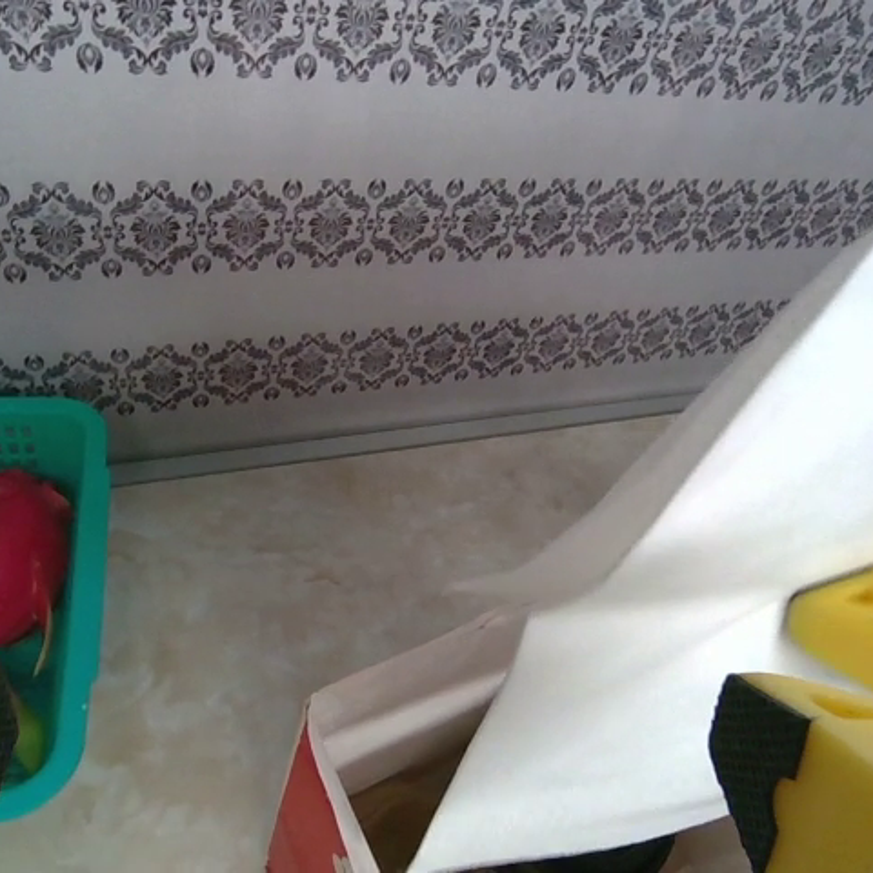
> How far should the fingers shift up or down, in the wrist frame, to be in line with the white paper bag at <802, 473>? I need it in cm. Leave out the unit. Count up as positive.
2.0
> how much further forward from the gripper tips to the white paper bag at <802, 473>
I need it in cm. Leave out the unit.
2.6
